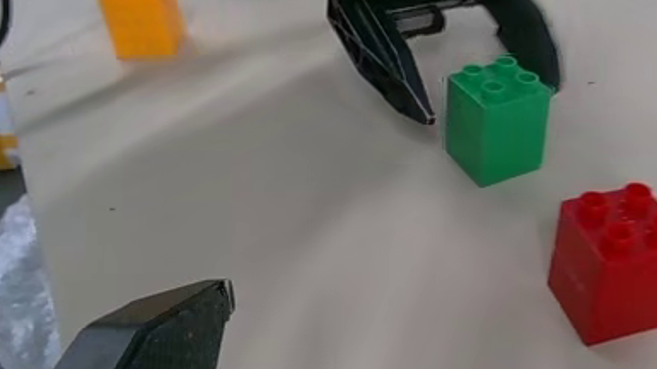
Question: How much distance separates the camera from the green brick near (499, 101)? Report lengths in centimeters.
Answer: Roughly 26.0 centimeters from the viewpoint.

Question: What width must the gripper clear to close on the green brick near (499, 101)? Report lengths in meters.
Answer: Close to 0.041 meters.

